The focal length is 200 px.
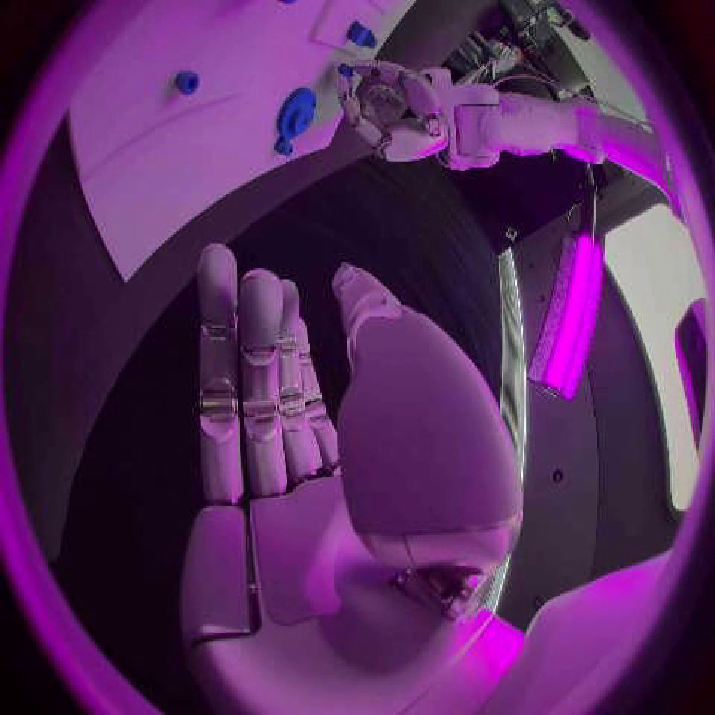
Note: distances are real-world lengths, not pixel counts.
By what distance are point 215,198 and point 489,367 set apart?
6.461 ft

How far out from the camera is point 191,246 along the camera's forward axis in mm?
196

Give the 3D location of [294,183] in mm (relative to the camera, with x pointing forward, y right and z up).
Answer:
(338, -119, 282)

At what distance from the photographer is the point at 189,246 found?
0.193m

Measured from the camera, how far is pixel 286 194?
13.34 inches

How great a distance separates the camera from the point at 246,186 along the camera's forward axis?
0.227m

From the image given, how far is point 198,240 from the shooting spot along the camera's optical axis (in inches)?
7.99

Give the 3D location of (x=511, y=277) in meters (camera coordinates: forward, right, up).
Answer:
(1.946, 1.983, 0.789)

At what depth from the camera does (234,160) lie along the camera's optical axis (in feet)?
0.523

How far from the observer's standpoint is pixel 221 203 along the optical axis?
0.203m

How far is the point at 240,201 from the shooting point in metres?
0.238

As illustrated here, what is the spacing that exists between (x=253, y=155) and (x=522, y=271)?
279.3 cm

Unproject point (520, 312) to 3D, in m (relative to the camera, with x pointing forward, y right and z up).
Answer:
(1.746, 1.882, 0.401)

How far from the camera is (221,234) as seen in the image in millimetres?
243
